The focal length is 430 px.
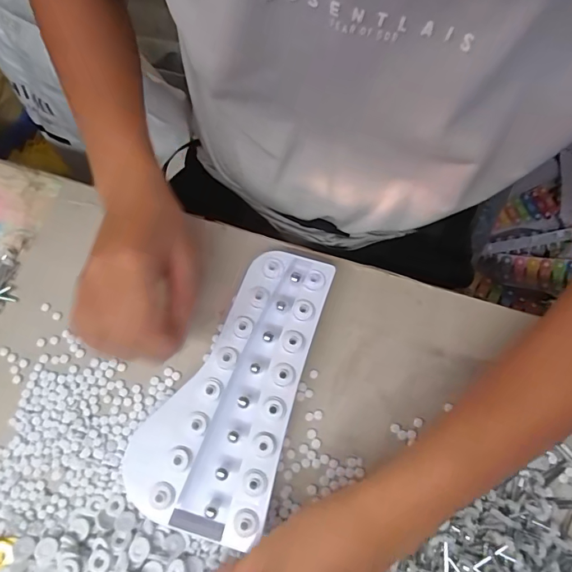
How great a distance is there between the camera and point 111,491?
0.346m

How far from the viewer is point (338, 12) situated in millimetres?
258

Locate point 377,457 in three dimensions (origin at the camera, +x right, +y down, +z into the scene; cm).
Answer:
(7.5, 14.2, 35.4)

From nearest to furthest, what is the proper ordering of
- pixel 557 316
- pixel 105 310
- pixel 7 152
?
pixel 105 310 < pixel 557 316 < pixel 7 152

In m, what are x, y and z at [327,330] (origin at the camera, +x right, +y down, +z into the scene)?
(0.037, 0.039, 0.383)

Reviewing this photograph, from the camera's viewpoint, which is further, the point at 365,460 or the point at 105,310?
the point at 365,460

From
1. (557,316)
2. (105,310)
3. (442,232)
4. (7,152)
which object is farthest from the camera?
(7,152)

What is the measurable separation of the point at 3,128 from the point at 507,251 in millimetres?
1288

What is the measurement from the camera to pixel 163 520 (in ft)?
1.031

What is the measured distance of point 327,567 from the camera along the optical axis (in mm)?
257

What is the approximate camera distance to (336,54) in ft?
0.942

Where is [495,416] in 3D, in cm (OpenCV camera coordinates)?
(13.8, 8.6, 28.3)

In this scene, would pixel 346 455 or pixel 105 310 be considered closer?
pixel 105 310

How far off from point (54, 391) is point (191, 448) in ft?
0.452

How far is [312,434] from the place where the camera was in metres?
0.357

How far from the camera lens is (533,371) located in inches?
11.79

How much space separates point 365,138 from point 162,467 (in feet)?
0.983

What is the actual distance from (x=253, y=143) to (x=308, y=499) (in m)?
0.305

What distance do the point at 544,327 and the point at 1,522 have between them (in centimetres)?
44.9

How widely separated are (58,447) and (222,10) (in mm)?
356

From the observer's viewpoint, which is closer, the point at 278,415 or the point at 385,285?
the point at 278,415

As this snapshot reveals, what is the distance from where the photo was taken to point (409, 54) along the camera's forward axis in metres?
0.272

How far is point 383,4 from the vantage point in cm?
24.7
